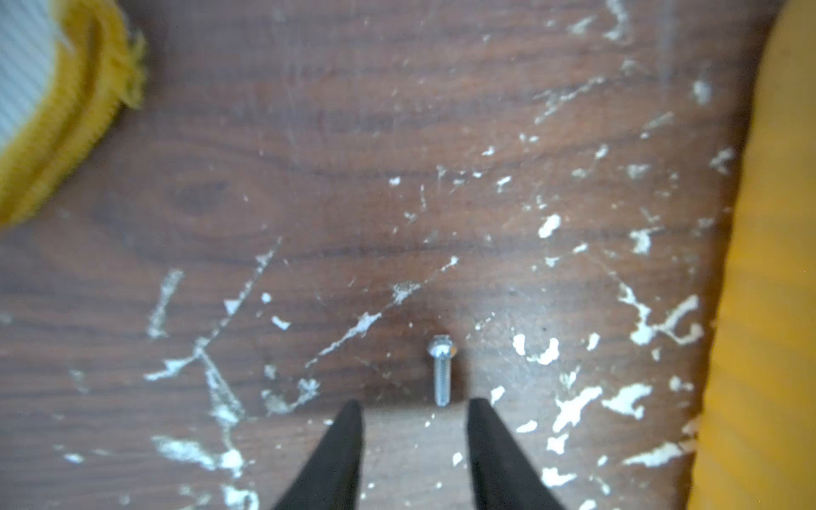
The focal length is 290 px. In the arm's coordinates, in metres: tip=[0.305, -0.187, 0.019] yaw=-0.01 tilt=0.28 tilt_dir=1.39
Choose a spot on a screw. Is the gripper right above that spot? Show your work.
Screw: at (440, 349)
Going straight down, the gripper lands at: (410, 396)
Gap right in the image ~ 0.011 m
Gap up in the image ~ 0.019 m
Image right, in the arm's axes = (cos(yaw), sin(yaw)) = (cos(-0.01), sin(-0.01)) = (1.000, -0.010)
Image up, in the arm's axes = (-sin(yaw), cos(yaw)) = (0.010, 1.000)
Move = gap right * image right + gap up * image up = 0.011 * (1.000, -0.010) + 0.019 * (0.010, 1.000) = (0.011, 0.019) m
New position = tip + move = (0.305, -0.187) + (0.011, 0.019) = (0.316, -0.168) m
Distance to move = sqrt(0.011**2 + 0.019**2) = 0.022 m
Lined up (within 0.02 m)? 0.022 >= 0.02, so no
